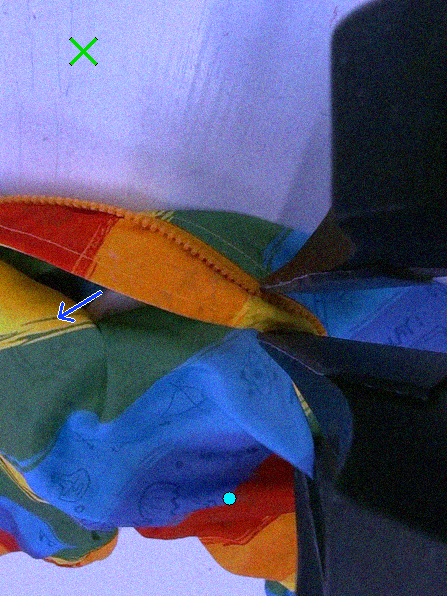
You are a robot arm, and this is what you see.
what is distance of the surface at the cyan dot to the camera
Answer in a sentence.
The image puts the surface at the cyan dot at a depth of 7.1 inches.
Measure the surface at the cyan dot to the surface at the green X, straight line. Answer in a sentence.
A straight line from the surface at the cyan dot to the surface at the green X would be 7.9 inches long.
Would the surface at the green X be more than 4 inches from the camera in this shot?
yes
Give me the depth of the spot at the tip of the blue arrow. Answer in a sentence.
Along the camera's viewing axis, the spot at the tip of the blue arrow is 5.6 inches out.
